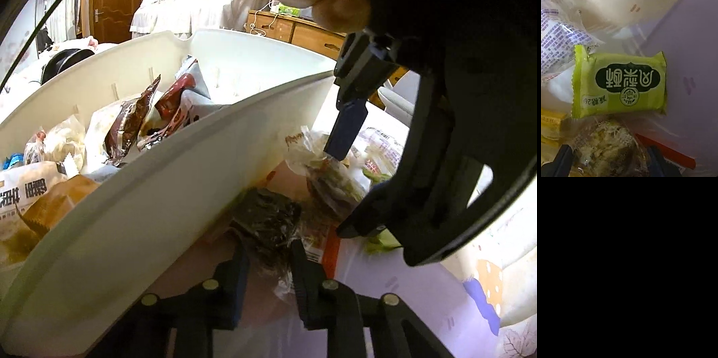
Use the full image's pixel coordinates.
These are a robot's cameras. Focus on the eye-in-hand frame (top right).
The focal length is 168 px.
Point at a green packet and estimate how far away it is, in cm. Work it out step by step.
Position in the image: (621, 83)
Opposite edges: (618, 113), (619, 54)
Size in pixels = √((619 - 618)² + (113 - 54)²) = 59 px
Real size ≈ 3.9 cm
Depth = focal length × real size / size in pixels = 168 × 3.9 / 59 = 11.1 cm
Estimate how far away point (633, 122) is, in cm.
14.0
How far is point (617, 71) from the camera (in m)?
0.10
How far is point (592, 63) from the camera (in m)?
0.10
